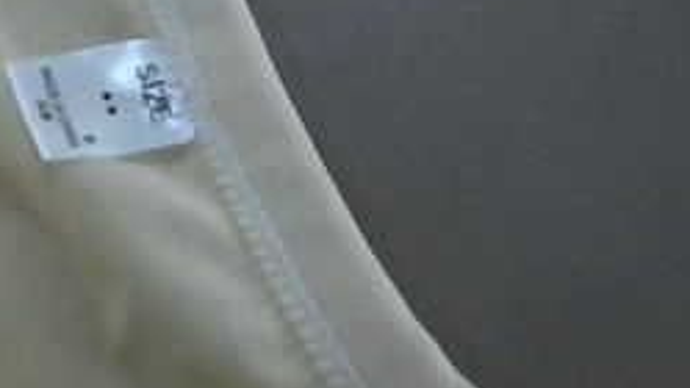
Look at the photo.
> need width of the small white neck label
0.025 m
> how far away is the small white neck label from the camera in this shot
0.203 m
